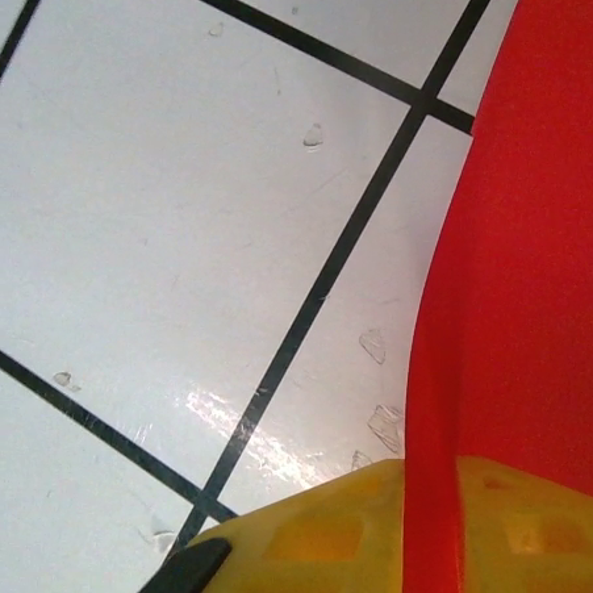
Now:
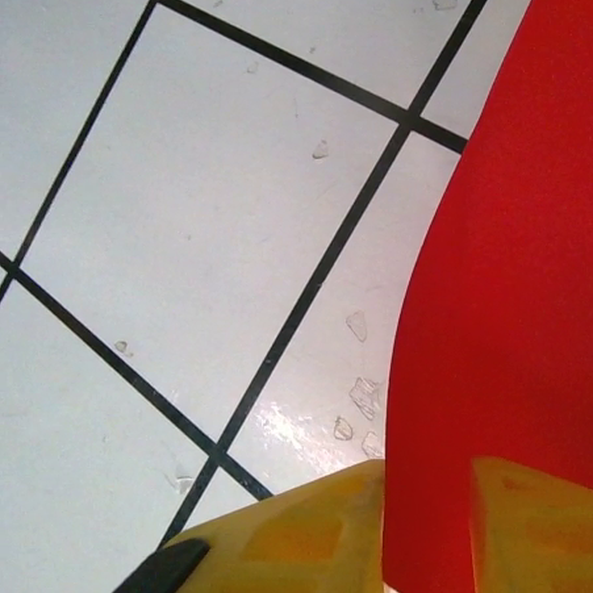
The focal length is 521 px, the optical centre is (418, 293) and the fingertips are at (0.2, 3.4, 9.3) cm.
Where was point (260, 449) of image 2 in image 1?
[260, 493]
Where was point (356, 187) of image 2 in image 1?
[362, 182]
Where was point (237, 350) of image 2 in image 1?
[221, 378]
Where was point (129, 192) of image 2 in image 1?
[56, 184]
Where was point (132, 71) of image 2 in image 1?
[48, 24]
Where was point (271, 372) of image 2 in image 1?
[268, 403]
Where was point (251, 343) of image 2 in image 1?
[239, 370]
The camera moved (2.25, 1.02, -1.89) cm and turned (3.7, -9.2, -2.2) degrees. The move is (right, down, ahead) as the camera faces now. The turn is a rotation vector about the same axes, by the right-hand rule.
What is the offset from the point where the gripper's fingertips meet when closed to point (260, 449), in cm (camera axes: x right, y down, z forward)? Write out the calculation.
In image 1: (260, 493)
Lens distortion: small
With the camera's turn undone = (260, 493) rotated by (-3.7, 9.2, 2.2) degrees = (337, 520)
Disparity in x = 337 - 260 = 77 px
Pixels from centre = 337 - 418 = -81 px
Depth = (focal length · move right - pixels from centre · move ahead) / disparity = (521 · 2.25 - (-81) · (-1.89)) / 77 = (1172.25 - 153.09) / 77 = 1019.16 / 77 = 13.2 cm
Right of the camera = (x - centre x) · depth / focal length = (260 - 418) · 13.2 / 521 = -4.0 cm
Down from the camera = (y - centre y) · depth / focal length = (449 - 293) · 13.2 / 521 = 4.0 cm
From the fingertips = (right, down, depth) - fingertips = (-4.0, 4.0, 13.2) - (0.2, 3.4, 9.3) = (-4.2, 0.6, 3.9) cm
Between the fingers? no
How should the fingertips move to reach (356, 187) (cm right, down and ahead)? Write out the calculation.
In image 1: (362, 182)
Lens distortion: small
With the camera's turn undone = (362, 182) rotated by (-3.7, 9.2, 2.2) degrees = (450, 217)
Disparity in x = 450 - 356 = 94 px
Pixels from centre = 450 - 418 = 32 px
Depth = (focal length · move right - pixels from centre · move ahead) / disparity = (521 · 2.25 - 32 · (-1.89)) / 94 = (1172.25 - (-60.48)) / 94 = 1232.73 / 94 = 13.1 cm
Right of the camera = (x - centre x) · depth / focal length = (356 - 418) · 13.1 / 521 = -1.6 cm
Down from the camera = (y - centre y) · depth / focal length = (187 - 293) · 13.1 / 521 = -2.7 cm
From the fingertips = (right, down, depth) - fingertips = (-1.6, -2.7, 13.1) - (0.2, 3.4, 9.3) = (-1.8, -6.1, 3.8) cm
Between the fingers? no
